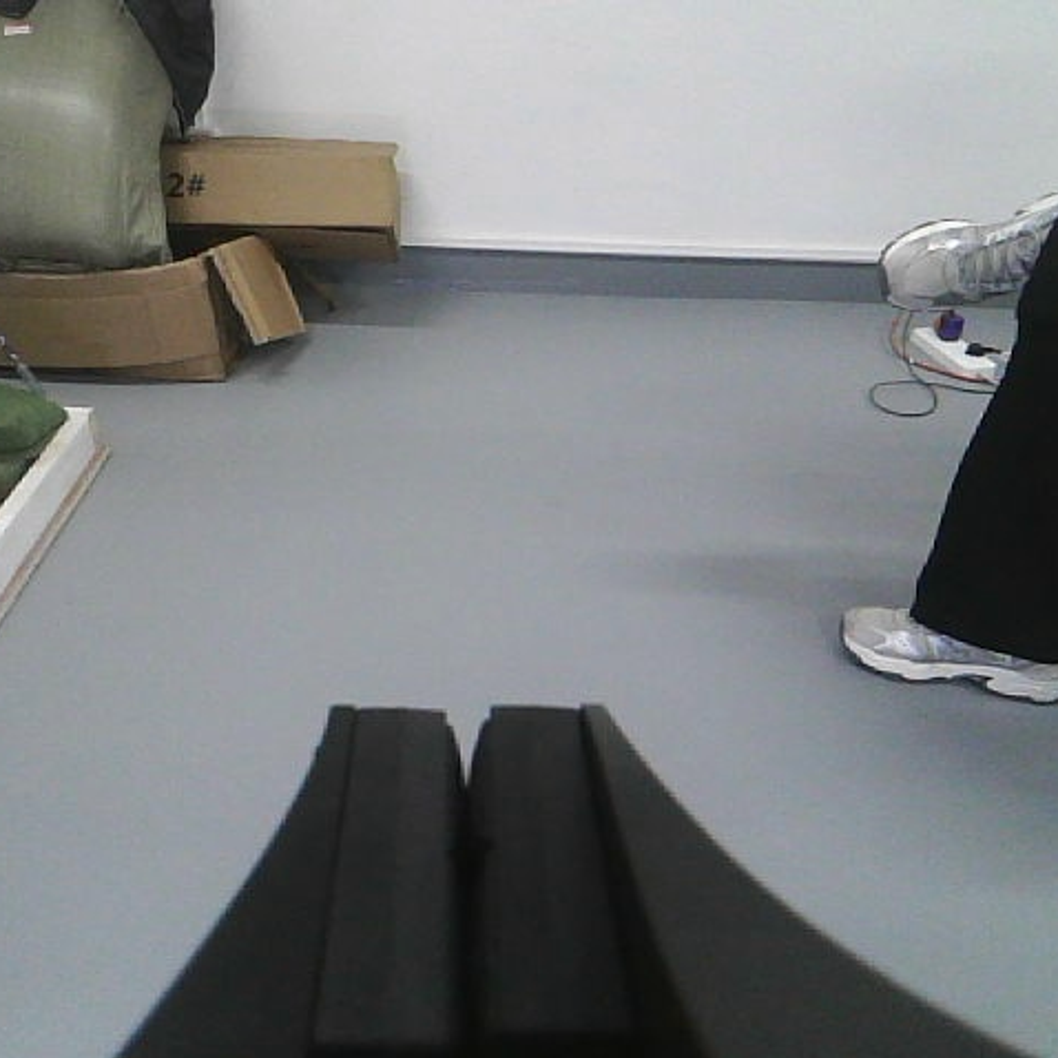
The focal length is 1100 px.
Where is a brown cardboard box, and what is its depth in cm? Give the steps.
Pixel: (322, 198)
Edge pixels: (279, 253), (282, 140)
Apparent size = √((282 − 279)² + (253 − 140)²) = 113 px
Real size ≈ 23.8 cm
Distance = focal length × real size / apparent size = 1100 × 23.8 / 113 = 231.7 cm
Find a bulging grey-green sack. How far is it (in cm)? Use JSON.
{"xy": [65, 89], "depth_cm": 203.0}
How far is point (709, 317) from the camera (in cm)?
260.2
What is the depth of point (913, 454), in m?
2.048
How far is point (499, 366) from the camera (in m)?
2.346
